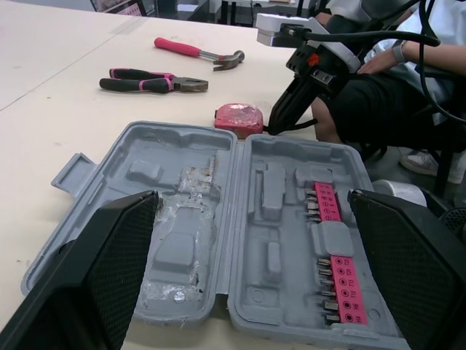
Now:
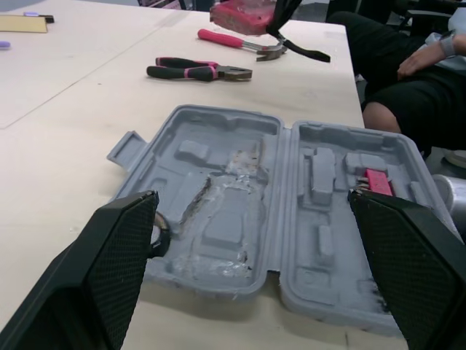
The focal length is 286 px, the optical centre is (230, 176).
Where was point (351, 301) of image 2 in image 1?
[297, 316]
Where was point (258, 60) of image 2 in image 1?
[214, 69]
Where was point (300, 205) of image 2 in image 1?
[251, 223]
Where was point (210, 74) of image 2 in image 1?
[165, 86]
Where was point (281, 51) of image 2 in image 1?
[238, 60]
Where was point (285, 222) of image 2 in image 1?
[235, 241]
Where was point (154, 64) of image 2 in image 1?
[108, 76]
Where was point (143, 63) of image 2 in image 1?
[97, 75]
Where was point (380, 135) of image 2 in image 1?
[328, 147]
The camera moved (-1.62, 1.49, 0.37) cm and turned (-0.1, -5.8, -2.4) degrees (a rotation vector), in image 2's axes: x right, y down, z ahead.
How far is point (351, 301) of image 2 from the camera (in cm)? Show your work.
Match in image 1: (297, 316)
Lens distortion: small
With the camera's turn undone = (297, 316) rotated by (0.1, 5.8, 2.4) degrees = (322, 323)
Disparity in x = 322 - 351 = -29 px
Pixels from centre = 322 - 230 = 92 px
Depth = (focal length * move right - pixels from centre * move ahead) / disparity = (286 * (-1.62) - 92 * 0.37) / (-29) = (-463.32 - 34.04) / (-29) = -497.36 / (-29) = 17.2 cm
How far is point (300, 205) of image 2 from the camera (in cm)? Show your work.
Match in image 1: (251, 223)
Lens distortion: small
With the camera's turn undone = (251, 223) rotated by (0.1, 5.8, 2.4) degrees = (278, 225)
Disparity in x = 278 - 300 = -22 px
Pixels from centre = 278 - 230 = 48 px
Depth = (focal length * move right - pixels from centre * move ahead) / disparity = (286 * (-1.62) - 48 * 0.37) / (-22) = (-463.32 - 17.76) / (-22) = -481.08 / (-22) = 21.9 cm
